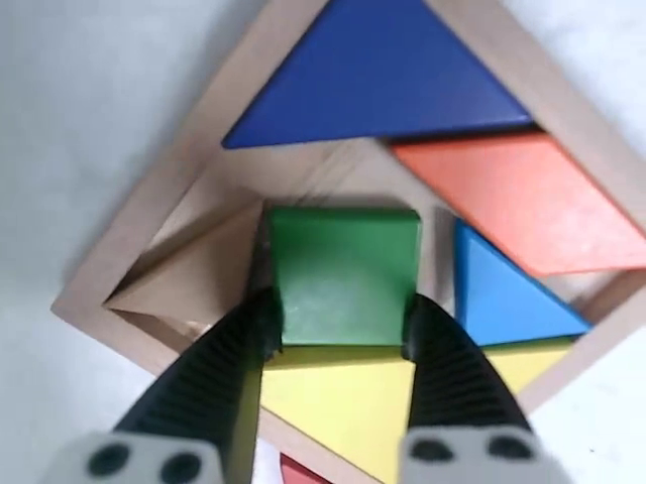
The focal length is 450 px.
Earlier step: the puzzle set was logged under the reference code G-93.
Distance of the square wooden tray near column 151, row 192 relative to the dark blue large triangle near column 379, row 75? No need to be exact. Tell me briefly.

Just about 0.07 meters.

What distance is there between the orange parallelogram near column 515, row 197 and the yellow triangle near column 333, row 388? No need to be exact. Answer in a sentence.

That's roughly 0.08 meters.

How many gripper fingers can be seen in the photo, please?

Two

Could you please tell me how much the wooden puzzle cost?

Sorry, the photo can't show that.

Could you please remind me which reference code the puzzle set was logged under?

G-93

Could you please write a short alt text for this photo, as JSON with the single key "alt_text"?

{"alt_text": "A gripper holding a puzzle piece above a wooden tray of colourful geometric shapes"}

